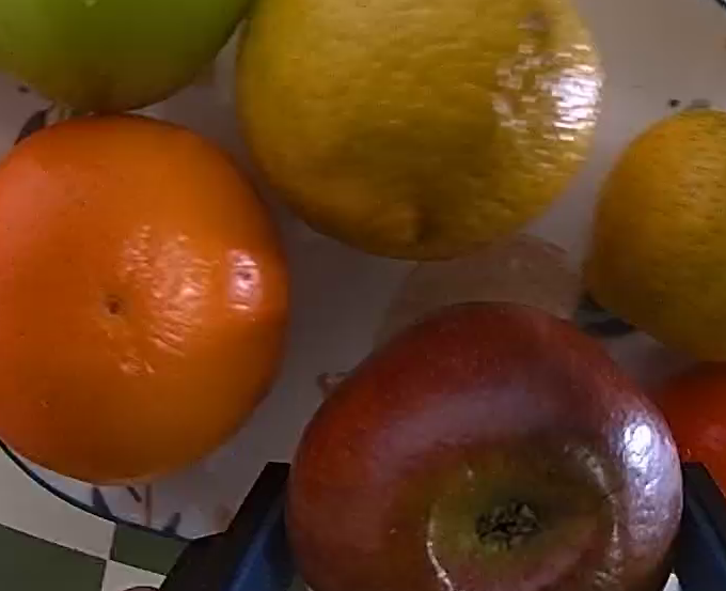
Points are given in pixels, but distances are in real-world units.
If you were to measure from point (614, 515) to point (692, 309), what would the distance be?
6.5 centimetres

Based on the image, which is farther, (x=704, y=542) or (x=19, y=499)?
(x=19, y=499)

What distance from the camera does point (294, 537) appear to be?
0.290 feet

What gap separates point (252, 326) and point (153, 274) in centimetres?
1.7

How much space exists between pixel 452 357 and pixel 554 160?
1.26 inches

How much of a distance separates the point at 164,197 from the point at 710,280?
102mm

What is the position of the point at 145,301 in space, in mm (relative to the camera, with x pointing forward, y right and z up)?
(85, -29, -1)

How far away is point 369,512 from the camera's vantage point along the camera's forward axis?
78 mm

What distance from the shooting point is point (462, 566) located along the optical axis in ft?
0.242

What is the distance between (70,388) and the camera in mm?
86

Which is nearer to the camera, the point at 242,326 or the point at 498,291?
the point at 242,326

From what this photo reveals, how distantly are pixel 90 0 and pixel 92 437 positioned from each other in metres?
0.060

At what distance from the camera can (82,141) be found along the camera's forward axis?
3.48 inches

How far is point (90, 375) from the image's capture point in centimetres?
8.5

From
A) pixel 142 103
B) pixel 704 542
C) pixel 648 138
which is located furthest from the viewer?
pixel 648 138

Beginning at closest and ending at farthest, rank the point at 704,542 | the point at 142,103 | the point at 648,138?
the point at 704,542 → the point at 142,103 → the point at 648,138

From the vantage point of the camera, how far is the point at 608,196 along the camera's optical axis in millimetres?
137

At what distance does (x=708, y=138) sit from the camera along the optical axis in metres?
0.121

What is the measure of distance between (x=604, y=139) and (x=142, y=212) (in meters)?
0.110

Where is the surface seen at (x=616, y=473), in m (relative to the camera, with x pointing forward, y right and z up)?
(0.076, 0.032, -0.023)

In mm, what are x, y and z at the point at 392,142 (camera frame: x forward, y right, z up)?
(87, 4, 21)

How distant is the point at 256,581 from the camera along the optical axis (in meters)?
0.084

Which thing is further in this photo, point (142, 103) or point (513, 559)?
point (142, 103)
